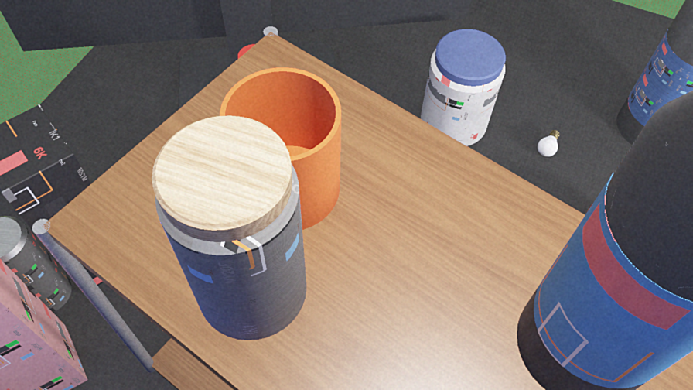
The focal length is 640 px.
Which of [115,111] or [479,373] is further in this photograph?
[115,111]

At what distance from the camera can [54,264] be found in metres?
0.69

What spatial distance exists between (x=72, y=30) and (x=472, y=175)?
0.54 m

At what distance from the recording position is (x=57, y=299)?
701mm

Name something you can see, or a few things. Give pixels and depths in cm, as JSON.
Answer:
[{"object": "jar", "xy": [463, 84], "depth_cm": 74.6}, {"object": "can", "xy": [32, 264], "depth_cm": 63.7}, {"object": "bulb", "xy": [548, 144], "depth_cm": 82.4}]

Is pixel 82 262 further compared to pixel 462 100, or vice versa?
pixel 462 100

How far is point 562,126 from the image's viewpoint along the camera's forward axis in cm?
87.0

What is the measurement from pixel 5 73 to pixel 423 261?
6.300 ft

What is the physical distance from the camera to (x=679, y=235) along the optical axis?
224 millimetres

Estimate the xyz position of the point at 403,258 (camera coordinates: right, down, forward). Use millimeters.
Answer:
(37, 42, 419)

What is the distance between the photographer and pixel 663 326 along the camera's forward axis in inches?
10.46

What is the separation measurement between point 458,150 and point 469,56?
322 millimetres

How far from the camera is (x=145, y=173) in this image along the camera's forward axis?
45.0 cm

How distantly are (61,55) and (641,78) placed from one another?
1750mm

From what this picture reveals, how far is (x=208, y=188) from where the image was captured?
281mm

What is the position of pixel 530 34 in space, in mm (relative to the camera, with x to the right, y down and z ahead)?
(276, -240, 962)

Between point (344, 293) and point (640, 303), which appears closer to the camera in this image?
point (640, 303)

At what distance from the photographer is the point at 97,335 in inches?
27.68
